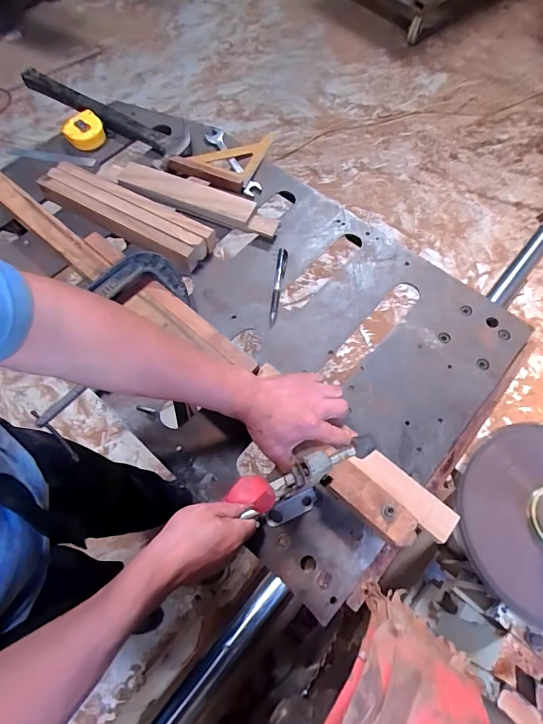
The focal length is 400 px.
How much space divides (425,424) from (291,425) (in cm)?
20.5

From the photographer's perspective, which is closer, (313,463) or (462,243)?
(313,463)

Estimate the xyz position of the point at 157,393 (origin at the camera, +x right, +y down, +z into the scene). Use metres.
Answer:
(-0.117, 0.032, 0.414)

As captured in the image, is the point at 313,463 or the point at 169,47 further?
the point at 169,47

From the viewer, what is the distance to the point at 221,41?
2.129 meters

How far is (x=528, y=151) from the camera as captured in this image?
193.5cm

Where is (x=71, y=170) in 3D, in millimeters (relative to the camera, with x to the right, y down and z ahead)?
(-340, -325, 685)

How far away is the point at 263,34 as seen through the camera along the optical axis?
82.09 inches

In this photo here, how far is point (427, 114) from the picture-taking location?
200.7cm

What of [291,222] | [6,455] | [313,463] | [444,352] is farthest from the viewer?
[291,222]

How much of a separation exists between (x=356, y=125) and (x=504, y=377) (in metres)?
1.806

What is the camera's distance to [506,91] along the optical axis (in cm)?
208.5

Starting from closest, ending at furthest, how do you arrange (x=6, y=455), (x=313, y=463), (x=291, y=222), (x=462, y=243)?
(x=313, y=463), (x=6, y=455), (x=291, y=222), (x=462, y=243)

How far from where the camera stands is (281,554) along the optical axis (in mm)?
486

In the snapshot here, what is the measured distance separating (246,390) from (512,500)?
389 millimetres

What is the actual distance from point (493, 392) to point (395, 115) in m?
1.905

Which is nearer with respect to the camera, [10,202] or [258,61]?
[10,202]

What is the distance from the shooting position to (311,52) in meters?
2.102

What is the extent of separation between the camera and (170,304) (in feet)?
1.874

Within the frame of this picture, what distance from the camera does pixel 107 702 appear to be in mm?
1043

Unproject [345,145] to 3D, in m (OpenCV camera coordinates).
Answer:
(0.348, -1.022, 1.905)

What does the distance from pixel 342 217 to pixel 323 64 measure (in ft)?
6.226

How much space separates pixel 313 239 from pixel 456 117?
187.9cm
